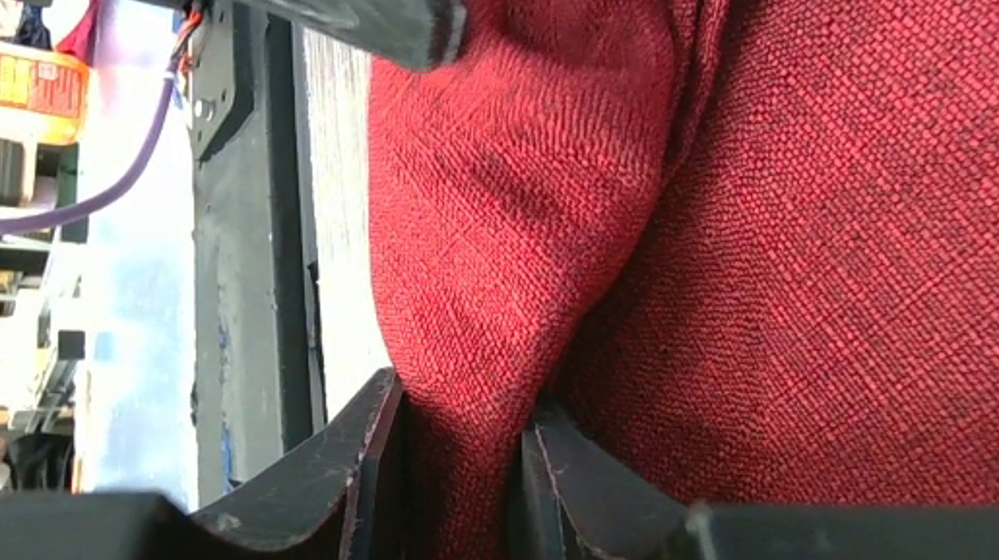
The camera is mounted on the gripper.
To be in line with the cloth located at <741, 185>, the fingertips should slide 0.042 metres to the right.
